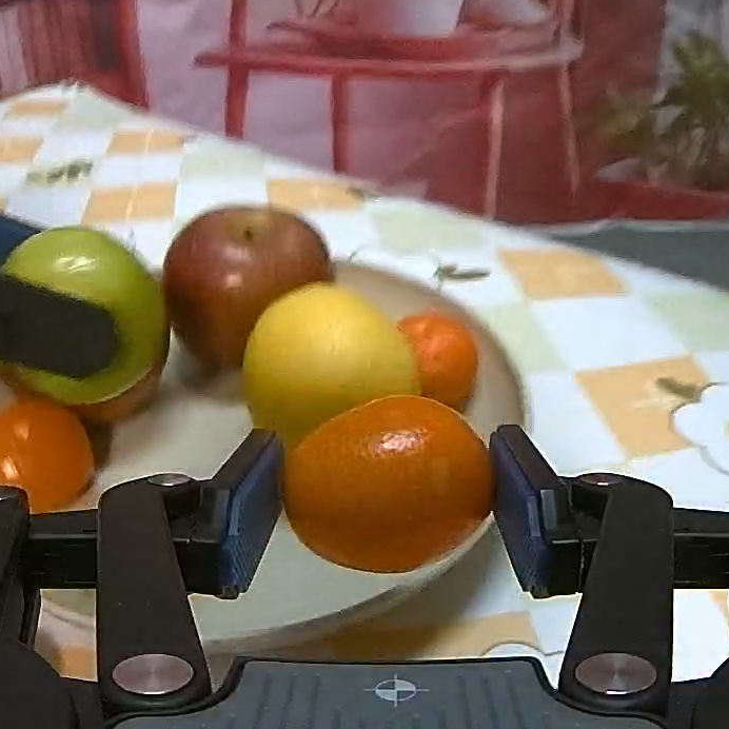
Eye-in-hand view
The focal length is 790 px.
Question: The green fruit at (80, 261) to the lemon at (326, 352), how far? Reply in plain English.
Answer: About 3.0 inches apart.

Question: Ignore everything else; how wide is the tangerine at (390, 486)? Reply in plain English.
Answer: The tangerine at (390, 486): about 1.4 inches.

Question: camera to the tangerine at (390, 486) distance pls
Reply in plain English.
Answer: 4.9 inches from the camera.

